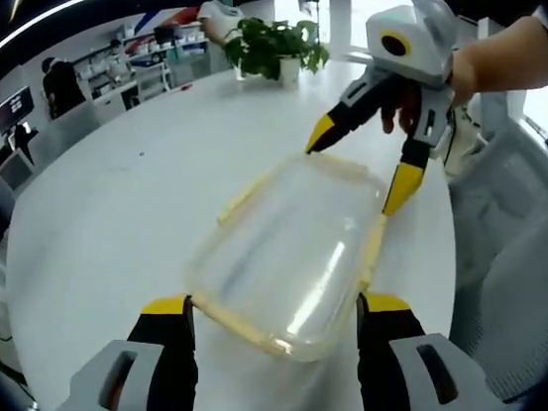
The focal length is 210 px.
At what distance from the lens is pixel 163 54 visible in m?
2.861

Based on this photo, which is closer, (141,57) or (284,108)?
(284,108)

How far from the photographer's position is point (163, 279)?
19.4 centimetres

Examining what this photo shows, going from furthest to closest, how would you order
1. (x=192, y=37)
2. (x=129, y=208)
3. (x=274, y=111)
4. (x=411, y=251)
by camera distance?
(x=192, y=37)
(x=274, y=111)
(x=129, y=208)
(x=411, y=251)

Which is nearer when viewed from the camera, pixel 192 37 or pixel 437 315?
pixel 437 315

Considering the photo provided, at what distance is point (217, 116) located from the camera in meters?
0.505

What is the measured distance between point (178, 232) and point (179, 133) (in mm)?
313

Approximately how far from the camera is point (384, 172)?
11.98 inches

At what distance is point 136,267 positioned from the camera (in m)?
0.202

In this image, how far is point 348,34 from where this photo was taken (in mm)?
3733

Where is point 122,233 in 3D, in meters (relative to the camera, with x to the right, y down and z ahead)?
(-0.213, 0.041, 0.238)

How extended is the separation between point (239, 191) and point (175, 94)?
81.7cm

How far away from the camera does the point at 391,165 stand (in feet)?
1.047

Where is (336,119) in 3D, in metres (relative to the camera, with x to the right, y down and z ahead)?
(0.064, -0.088, 0.197)

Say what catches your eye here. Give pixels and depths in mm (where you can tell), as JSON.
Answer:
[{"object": "clear container", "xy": [294, 252]}, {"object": "potted plant", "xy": [272, 47], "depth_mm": 546}, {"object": "white table", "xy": [111, 217], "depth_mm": 260}]

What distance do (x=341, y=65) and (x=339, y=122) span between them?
143.2cm

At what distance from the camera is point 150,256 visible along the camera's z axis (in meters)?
0.213

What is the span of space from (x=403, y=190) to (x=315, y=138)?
106 mm
